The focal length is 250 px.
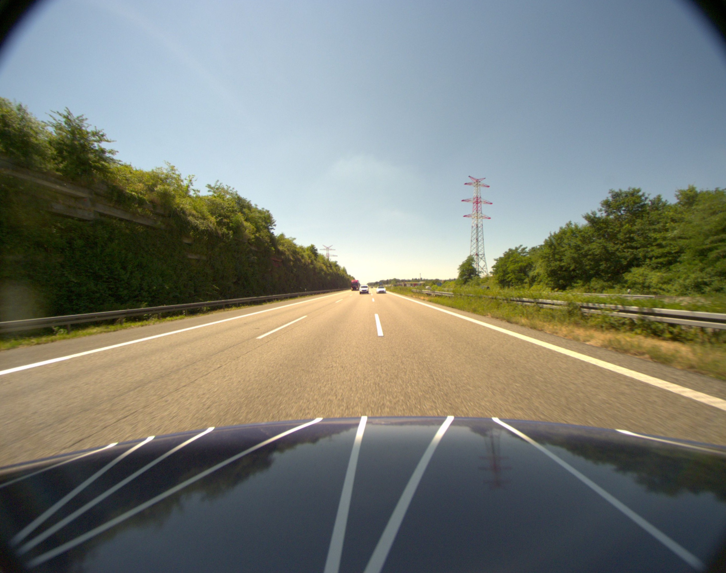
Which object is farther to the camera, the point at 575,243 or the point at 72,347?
the point at 575,243

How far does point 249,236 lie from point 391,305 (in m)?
21.1

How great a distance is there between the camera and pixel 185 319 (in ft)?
47.0

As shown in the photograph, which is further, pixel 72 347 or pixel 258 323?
pixel 258 323

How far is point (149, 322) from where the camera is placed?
13.1m

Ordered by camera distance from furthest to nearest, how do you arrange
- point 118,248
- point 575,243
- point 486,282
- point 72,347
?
1. point 486,282
2. point 575,243
3. point 118,248
4. point 72,347

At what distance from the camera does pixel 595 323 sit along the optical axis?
7574mm

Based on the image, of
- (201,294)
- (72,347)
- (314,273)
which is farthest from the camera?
(314,273)

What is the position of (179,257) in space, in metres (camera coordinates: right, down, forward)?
(-13.84, -2.39, 19.11)

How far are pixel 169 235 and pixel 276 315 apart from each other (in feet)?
36.2

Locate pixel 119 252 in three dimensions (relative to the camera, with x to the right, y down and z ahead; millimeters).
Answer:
(-13820, -2070, 14364)

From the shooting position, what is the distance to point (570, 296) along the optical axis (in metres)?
8.97

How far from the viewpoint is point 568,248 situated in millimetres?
37426

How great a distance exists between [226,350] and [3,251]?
1115cm

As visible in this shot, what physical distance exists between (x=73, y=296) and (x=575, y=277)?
5699cm

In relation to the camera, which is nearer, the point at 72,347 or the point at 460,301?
the point at 72,347

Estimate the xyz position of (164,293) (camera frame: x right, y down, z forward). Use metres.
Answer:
(-12.85, 0.27, 16.39)

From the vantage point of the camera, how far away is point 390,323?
10.8m

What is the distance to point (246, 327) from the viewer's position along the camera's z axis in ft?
36.0

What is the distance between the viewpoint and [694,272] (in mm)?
23475

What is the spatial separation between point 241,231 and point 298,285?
19.7 meters

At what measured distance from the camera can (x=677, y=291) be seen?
23.7 m

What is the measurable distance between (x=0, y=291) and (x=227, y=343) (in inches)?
388
